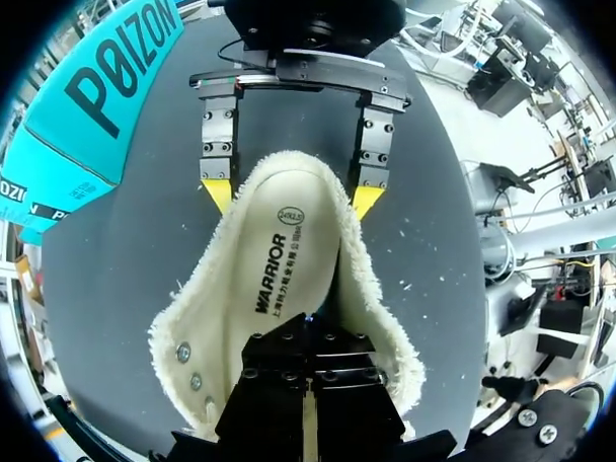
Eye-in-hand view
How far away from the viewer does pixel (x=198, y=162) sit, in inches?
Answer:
6.6
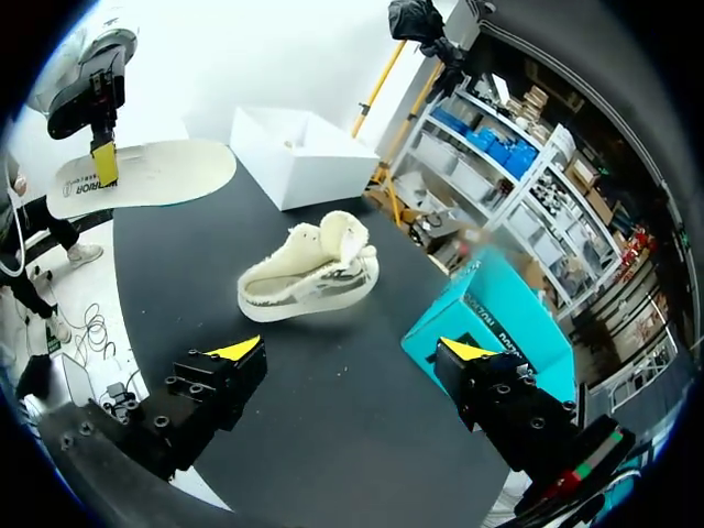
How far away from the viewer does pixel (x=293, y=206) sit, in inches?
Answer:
20.6
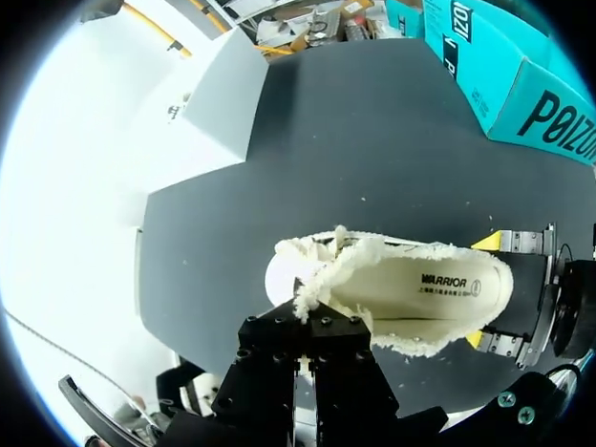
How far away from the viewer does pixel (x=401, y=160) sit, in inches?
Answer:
8.7
